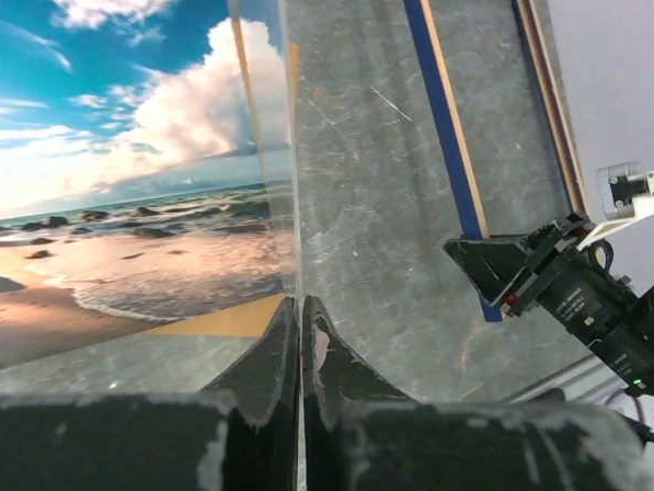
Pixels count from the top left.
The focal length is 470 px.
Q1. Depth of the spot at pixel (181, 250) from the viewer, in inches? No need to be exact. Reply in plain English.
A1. The z-distance from the camera to the spot at pixel (181, 250) is 16 inches.

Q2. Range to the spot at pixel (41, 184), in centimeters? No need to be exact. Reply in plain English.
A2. The distance from the camera to the spot at pixel (41, 184) is 36 centimeters.

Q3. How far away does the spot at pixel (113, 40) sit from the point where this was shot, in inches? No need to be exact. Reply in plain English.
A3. From the viewpoint of this photo, the spot at pixel (113, 40) is 16 inches away.

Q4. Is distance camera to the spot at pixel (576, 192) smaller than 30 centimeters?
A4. no

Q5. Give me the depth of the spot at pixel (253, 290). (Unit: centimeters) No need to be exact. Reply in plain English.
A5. The range from the camera to the spot at pixel (253, 290) is 44 centimeters.

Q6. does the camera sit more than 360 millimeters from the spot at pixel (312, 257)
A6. yes

